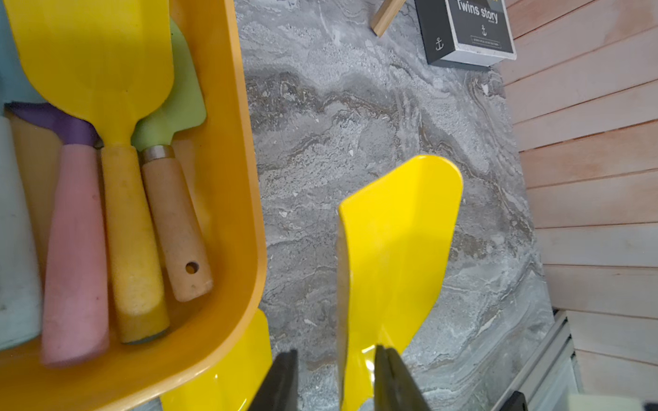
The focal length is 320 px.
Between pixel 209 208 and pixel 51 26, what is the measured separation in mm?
119

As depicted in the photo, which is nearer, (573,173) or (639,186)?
(639,186)

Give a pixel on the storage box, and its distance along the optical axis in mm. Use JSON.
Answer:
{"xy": [230, 137], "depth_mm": 186}

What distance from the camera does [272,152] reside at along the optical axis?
257mm

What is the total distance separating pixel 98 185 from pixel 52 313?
0.202 ft

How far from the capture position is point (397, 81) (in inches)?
14.08

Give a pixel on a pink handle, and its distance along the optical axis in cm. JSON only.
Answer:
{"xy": [76, 244], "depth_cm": 15.8}

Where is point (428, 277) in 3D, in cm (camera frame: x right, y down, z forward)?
(4.3, 2.8, 13.6)

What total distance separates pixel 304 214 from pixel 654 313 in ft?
1.92

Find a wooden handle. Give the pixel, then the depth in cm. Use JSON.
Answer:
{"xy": [181, 89], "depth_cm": 20.2}

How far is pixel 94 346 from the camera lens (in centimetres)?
15.5

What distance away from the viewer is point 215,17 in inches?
7.31

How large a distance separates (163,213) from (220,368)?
0.10 metres

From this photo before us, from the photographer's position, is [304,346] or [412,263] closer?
[412,263]

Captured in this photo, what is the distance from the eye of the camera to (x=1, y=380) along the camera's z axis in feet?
0.50

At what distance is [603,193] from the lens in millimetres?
498

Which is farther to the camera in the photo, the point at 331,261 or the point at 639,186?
the point at 639,186

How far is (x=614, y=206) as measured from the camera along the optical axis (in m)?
0.49

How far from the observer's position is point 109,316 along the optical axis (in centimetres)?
17.6

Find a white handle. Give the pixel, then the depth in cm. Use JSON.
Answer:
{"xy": [2, 232], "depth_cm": 14.8}

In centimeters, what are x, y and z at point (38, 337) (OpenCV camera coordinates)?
(-14.3, 6.0, 16.4)
